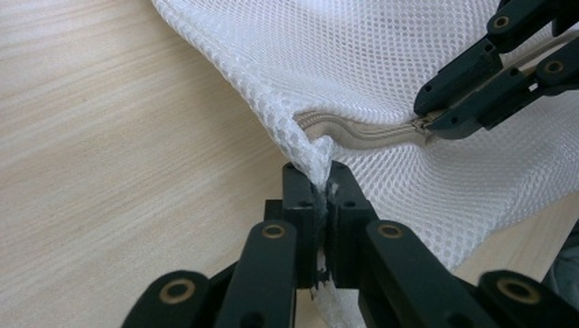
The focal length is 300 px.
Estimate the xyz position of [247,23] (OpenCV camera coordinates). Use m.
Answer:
(-0.026, -0.086, 0.181)

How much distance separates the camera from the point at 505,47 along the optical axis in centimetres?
13.1

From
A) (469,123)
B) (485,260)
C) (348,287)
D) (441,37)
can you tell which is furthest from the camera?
(441,37)

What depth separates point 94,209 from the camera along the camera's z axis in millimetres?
119

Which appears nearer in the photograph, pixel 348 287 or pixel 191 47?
pixel 348 287

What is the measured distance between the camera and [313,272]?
8.0cm

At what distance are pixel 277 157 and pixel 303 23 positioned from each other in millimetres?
100

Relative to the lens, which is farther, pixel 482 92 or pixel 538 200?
pixel 538 200

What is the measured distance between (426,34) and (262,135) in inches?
4.96

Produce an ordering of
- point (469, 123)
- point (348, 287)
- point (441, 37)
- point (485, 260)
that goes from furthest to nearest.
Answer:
1. point (441, 37)
2. point (485, 260)
3. point (469, 123)
4. point (348, 287)

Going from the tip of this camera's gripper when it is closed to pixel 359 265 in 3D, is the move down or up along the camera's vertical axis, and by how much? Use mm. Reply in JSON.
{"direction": "down", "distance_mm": 18}

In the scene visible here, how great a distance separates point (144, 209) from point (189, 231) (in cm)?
2.1

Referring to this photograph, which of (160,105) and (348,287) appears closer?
(348,287)

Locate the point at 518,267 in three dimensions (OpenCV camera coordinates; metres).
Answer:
(0.120, 0.054, 0.155)

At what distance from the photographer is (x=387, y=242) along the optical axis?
0.065 metres

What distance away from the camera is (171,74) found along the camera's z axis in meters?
0.158

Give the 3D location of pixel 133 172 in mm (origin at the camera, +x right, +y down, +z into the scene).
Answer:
(-69, 4, 130)

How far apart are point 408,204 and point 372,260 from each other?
80 millimetres

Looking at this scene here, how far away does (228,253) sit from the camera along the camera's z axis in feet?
0.408

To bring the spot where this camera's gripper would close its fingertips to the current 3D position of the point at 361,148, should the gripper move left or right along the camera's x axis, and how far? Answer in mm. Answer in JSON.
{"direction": "right", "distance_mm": 25}

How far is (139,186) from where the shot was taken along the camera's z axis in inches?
5.03

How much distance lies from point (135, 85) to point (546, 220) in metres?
0.243

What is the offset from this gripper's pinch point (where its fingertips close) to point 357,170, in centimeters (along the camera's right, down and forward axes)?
(2.1, -0.5, 2.1)

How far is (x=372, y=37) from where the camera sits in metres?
0.194

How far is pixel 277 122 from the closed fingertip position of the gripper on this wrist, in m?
0.030

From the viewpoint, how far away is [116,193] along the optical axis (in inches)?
4.89

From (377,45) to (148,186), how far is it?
16.0cm
